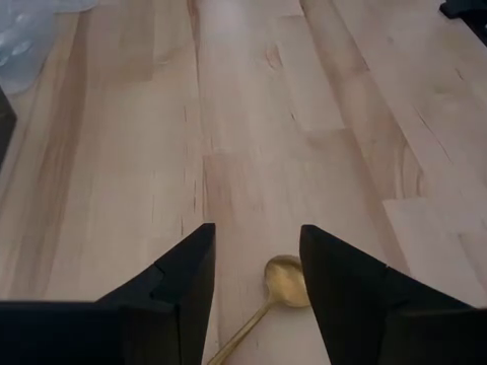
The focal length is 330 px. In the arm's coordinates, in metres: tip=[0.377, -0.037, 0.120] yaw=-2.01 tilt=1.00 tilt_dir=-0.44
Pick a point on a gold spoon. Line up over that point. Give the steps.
Gold spoon: pixel (281, 287)
Going straight down, the gripper lands at: (250, 334)
Offset right in the picture ≈ 0.021 m
Offset up in the picture ≈ 0.026 m
Picture right, in the arm's axes = (cos(yaw), sin(yaw)) = (cos(-2.01), sin(-2.01)) = (-0.425, -0.905)
Picture up, in the arm's axes = (-sin(yaw), cos(yaw)) = (0.905, -0.425)
Move = offset right × picture right + offset up × picture up = 0.021 × (-0.425, -0.905) + 0.026 × (0.905, -0.425) = (0.015, -0.030) m
Goal = tip + move = (0.377, -0.037) + (0.015, -0.030) = (0.392, -0.067) m
Length of the move = √(0.015² + (-0.030)²) = 0.034 m
Lined up before moving (within 0.02 m)? 0.034 ≥ 0.02, so no
